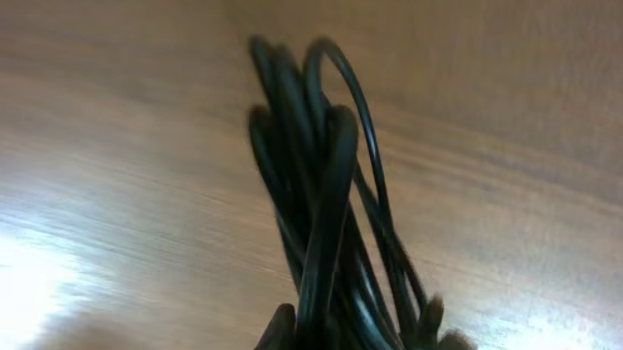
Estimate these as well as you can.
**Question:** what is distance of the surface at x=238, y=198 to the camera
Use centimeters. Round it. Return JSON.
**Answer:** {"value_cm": 33}

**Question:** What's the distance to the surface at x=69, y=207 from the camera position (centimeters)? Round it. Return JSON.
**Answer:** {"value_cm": 36}

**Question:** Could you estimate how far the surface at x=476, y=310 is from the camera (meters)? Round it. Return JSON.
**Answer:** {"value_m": 0.31}

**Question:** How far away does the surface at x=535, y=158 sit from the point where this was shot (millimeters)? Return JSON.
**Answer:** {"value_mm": 294}

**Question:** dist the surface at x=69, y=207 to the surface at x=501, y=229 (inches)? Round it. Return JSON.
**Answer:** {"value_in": 14}

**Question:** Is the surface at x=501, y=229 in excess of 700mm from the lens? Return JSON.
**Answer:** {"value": false}

